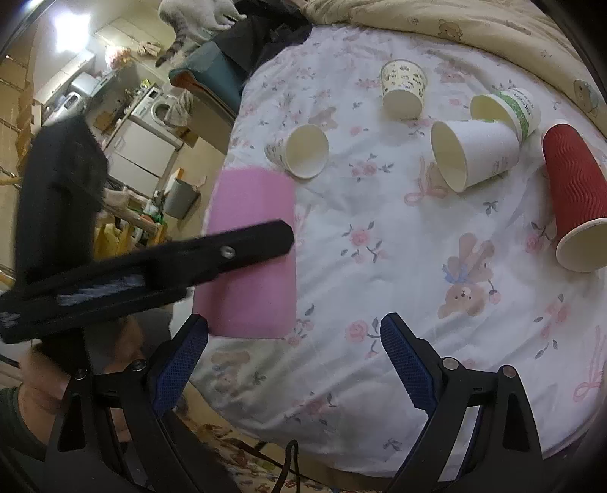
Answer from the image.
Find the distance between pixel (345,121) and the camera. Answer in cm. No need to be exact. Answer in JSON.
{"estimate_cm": 31}

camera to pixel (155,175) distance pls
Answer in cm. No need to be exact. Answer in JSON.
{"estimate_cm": 217}

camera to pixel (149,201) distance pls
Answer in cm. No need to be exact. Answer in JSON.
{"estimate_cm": 204}

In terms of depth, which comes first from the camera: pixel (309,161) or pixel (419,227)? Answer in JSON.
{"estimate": "pixel (419,227)"}

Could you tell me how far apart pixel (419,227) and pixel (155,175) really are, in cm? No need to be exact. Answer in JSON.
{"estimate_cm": 271}

